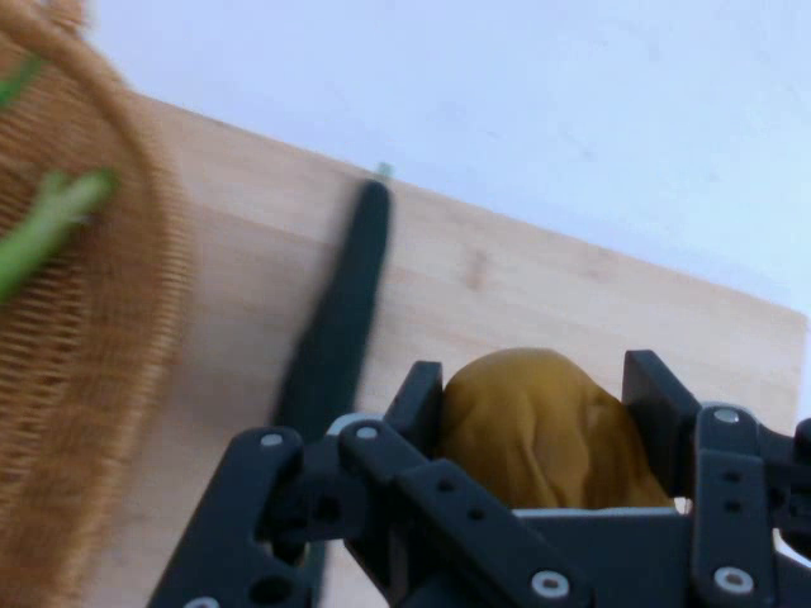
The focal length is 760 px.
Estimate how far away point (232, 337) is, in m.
0.357
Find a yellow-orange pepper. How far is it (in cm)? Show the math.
Pixel: (545, 430)
Opposite edges: (441, 428), (636, 428)
Apparent size = 636 - 441 = 195 px
Real size ≈ 4.4 cm
Distance = focal length * real size / apparent size = 760 * 4.4 / 195 = 17.1 cm
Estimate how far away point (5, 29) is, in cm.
31.2
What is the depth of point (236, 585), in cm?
10.1
